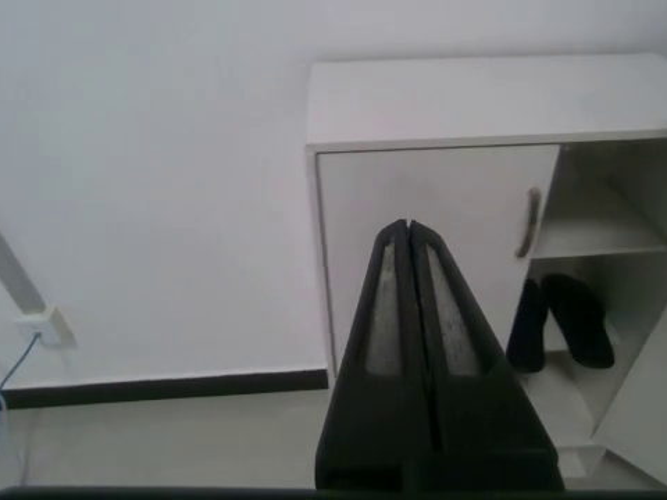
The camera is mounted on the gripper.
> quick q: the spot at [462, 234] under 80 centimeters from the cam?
Yes
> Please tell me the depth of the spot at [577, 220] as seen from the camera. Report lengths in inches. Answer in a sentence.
The camera sees the spot at [577, 220] at a depth of 26.7 inches.
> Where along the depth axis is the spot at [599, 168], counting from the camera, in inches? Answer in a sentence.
Relative to the camera, the spot at [599, 168] sits at a depth of 30.8 inches.
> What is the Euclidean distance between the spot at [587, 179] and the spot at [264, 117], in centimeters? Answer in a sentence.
Between the spot at [587, 179] and the spot at [264, 117], the distance is 56.8 centimeters.
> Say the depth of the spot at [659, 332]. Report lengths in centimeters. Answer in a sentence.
Seen from the camera, the spot at [659, 332] lies at a depth of 63.7 centimeters.
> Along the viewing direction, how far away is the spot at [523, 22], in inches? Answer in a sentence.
Seen from the camera, the spot at [523, 22] lies at a depth of 25.3 inches.
